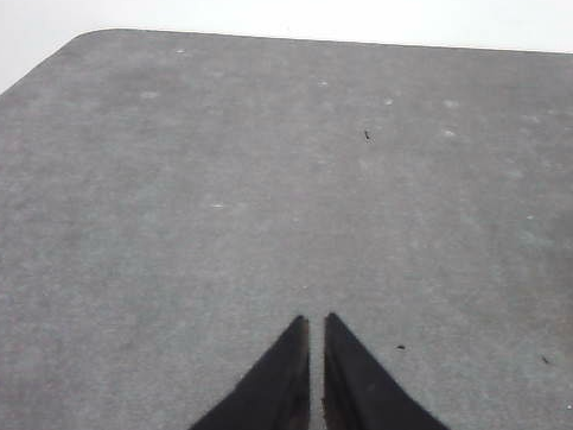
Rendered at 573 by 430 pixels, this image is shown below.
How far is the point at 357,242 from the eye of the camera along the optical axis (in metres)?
0.346

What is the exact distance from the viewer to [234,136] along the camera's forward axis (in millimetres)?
467

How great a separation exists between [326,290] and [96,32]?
0.544m

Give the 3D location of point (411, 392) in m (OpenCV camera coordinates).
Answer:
(0.059, 0.083, 0.253)

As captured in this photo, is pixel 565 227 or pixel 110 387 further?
pixel 565 227

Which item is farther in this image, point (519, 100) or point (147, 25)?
point (147, 25)

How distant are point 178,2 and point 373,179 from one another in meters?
0.417

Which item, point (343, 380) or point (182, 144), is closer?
point (343, 380)

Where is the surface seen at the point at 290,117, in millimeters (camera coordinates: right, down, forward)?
(3, -92, 504)

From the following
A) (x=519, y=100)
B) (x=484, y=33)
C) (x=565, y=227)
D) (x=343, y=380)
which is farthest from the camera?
(x=484, y=33)

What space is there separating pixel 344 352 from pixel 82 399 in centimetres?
18.8

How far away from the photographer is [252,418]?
8.2 cm

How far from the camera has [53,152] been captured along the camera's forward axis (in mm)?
435

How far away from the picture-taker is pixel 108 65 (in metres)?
0.599

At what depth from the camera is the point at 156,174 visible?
41.0cm

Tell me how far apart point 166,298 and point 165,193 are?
108mm

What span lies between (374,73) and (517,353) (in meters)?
0.408

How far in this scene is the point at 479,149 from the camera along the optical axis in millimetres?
460

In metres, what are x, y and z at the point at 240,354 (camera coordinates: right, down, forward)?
(-0.023, 0.069, 0.271)

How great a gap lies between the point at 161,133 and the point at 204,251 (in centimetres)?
16.8

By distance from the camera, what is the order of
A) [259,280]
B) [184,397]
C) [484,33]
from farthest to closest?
[484,33] → [259,280] → [184,397]

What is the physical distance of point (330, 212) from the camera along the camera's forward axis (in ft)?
1.230

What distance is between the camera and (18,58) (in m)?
0.719
